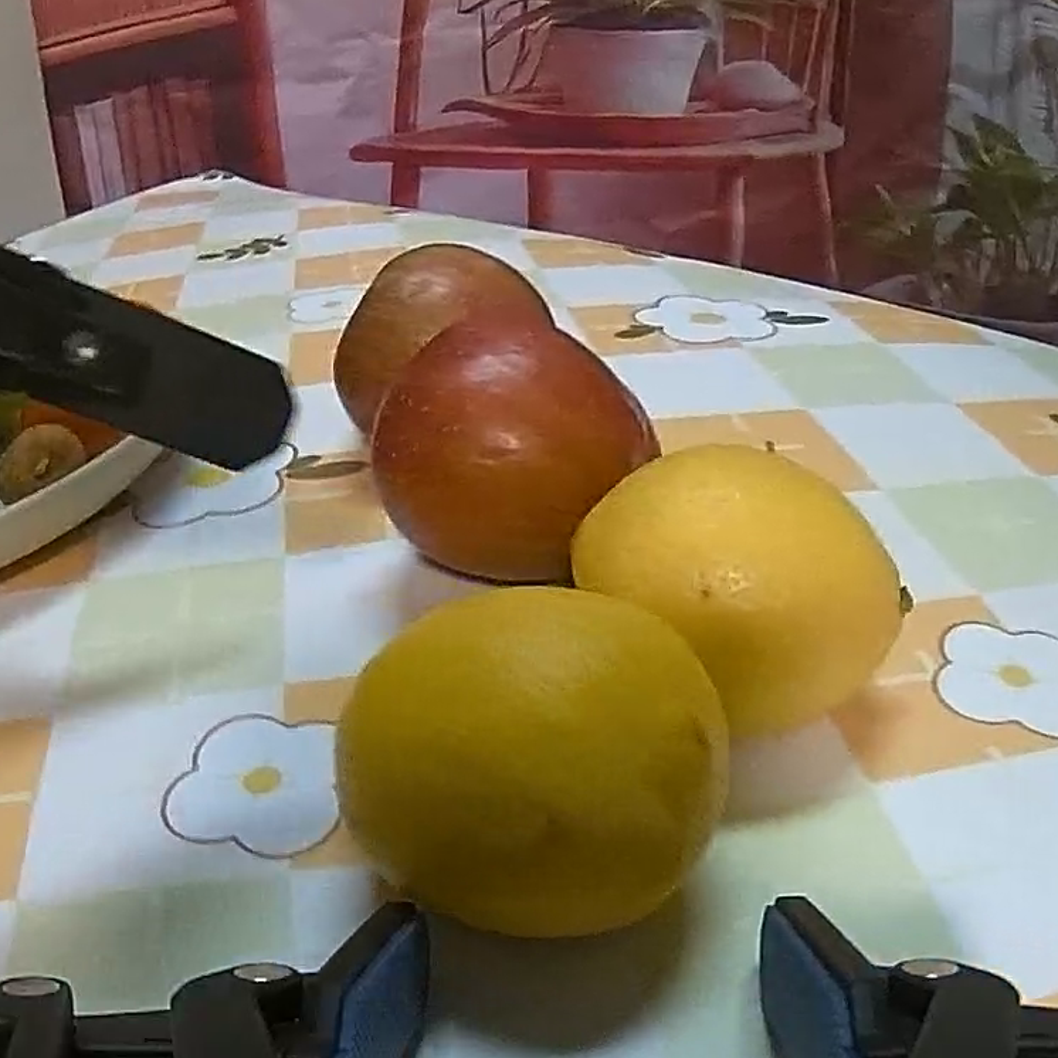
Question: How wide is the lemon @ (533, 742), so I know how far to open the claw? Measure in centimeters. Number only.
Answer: 5.2

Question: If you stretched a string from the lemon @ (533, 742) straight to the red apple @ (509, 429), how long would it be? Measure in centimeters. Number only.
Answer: 10.8

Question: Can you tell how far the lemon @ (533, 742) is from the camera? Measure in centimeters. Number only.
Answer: 12.6

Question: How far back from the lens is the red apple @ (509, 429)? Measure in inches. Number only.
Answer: 8.5

